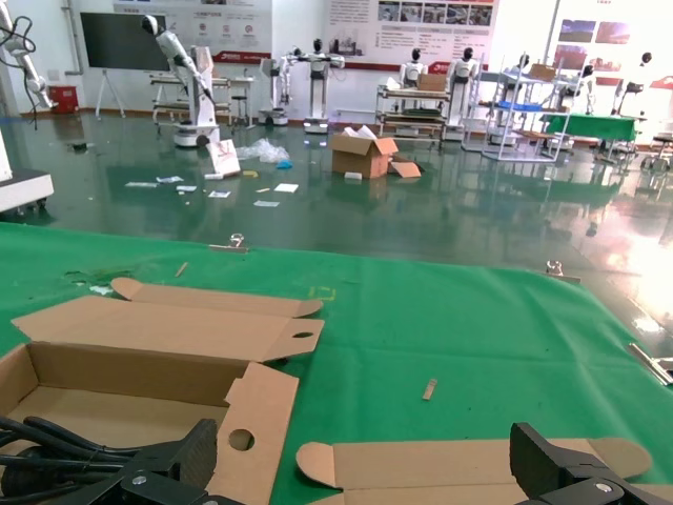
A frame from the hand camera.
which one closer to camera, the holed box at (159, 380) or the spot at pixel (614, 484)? the spot at pixel (614, 484)
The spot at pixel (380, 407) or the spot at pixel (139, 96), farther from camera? the spot at pixel (139, 96)
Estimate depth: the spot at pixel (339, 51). about 543cm
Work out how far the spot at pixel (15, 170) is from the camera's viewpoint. about 266cm
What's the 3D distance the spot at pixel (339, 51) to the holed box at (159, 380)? about 577cm
